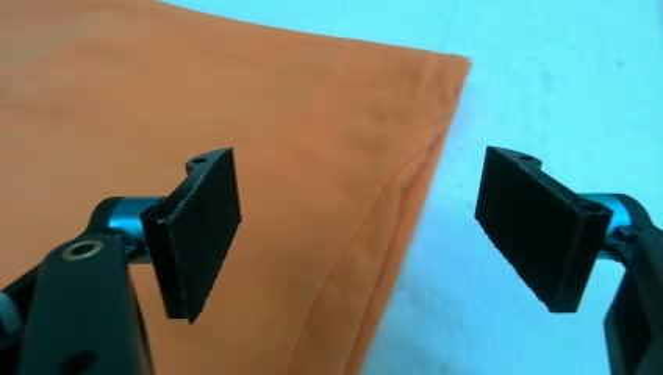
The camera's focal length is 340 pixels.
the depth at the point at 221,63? Approximately 20.7 cm
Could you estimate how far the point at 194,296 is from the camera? Approximately 7.9 cm
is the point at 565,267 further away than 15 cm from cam No
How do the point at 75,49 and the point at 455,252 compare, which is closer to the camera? The point at 455,252
